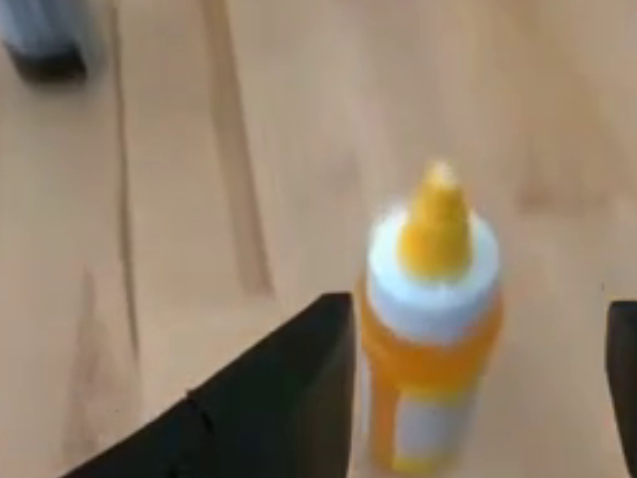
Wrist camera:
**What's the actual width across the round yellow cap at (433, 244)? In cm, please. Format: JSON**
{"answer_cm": 1.2}

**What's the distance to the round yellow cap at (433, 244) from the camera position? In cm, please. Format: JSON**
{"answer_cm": 15.6}

